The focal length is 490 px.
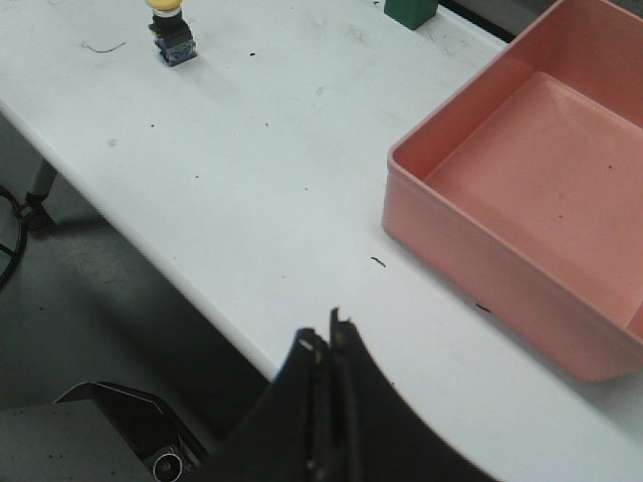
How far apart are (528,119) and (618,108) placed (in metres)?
0.099

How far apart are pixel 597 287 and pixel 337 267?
0.229 meters

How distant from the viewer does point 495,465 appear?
0.365 metres

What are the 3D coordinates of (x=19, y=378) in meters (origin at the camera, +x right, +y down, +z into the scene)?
(-0.661, 0.329, 1.104)

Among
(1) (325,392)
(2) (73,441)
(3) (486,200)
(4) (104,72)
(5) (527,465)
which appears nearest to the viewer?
(1) (325,392)

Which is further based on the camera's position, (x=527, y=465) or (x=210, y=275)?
(x=210, y=275)

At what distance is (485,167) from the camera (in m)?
0.499

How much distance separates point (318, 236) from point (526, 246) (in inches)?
7.51

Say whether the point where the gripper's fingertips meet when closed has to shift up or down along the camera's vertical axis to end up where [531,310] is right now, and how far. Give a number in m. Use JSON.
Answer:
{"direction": "down", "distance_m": 0.030}

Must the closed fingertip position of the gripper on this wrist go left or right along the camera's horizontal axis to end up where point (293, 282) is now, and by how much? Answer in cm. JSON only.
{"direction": "left", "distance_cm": 2.4}

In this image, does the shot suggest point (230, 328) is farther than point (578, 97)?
No

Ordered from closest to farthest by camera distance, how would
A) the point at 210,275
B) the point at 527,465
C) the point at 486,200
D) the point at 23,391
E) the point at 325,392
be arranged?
1. the point at 325,392
2. the point at 527,465
3. the point at 210,275
4. the point at 486,200
5. the point at 23,391

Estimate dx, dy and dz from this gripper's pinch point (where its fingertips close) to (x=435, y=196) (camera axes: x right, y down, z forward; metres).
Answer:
(0.082, -0.056, 0.244)

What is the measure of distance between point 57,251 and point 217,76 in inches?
36.69

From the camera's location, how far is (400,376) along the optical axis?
394 millimetres

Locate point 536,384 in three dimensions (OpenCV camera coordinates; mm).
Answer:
(173, 123, 396)

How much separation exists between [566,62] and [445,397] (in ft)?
1.280

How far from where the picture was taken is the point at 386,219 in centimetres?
44.1

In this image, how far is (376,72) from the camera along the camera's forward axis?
1.857 feet

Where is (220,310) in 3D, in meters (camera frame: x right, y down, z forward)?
(-0.082, 0.068, 0.413)

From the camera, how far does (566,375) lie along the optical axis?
1.315 ft

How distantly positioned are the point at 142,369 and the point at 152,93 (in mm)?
788

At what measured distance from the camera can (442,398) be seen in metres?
0.387

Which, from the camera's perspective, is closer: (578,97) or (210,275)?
(210,275)

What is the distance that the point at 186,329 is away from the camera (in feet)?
3.868

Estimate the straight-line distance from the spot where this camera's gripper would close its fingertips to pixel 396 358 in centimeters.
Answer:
29.9

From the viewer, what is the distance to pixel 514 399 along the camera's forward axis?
0.389 meters
